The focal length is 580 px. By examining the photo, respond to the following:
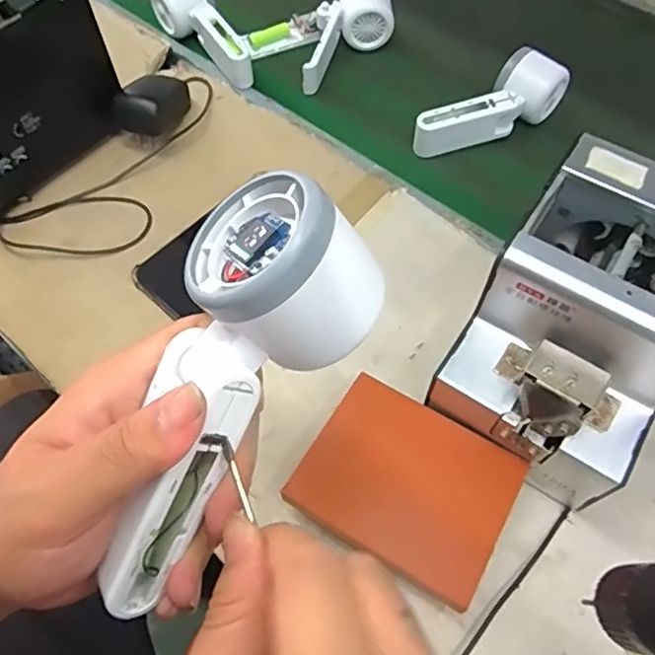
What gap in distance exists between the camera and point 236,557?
0.610 feet

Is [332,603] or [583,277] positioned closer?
[332,603]

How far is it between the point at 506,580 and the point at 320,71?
1.783 ft

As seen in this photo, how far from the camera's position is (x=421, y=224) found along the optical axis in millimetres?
537

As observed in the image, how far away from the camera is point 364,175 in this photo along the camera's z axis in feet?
1.901

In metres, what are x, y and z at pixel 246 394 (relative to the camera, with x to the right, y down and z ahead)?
(-0.029, 0.023, 0.203)

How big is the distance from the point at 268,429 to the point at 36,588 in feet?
0.825

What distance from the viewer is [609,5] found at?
768mm

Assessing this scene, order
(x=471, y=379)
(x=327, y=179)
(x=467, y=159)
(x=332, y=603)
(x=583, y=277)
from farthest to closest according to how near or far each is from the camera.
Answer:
1. (x=467, y=159)
2. (x=327, y=179)
3. (x=471, y=379)
4. (x=583, y=277)
5. (x=332, y=603)

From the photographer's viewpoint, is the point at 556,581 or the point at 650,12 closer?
the point at 556,581

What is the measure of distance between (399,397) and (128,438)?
0.244 meters

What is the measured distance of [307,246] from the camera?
182mm

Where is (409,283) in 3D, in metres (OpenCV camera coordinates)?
(0.073, -0.039, 0.511)

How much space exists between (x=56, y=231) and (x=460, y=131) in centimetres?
41.5

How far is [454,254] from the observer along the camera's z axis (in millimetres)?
519

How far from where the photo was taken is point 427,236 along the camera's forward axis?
0.531m

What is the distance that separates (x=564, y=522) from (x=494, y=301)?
0.165 metres

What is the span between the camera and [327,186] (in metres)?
0.562

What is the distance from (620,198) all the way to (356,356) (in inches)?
8.80

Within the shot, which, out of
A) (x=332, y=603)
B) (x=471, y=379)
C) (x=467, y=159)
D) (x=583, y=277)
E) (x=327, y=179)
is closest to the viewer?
(x=332, y=603)

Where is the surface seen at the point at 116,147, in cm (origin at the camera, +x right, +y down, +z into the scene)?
(-22.6, -19.3, 61.9)

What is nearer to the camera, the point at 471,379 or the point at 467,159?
the point at 471,379

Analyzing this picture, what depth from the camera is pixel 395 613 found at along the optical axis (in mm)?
162
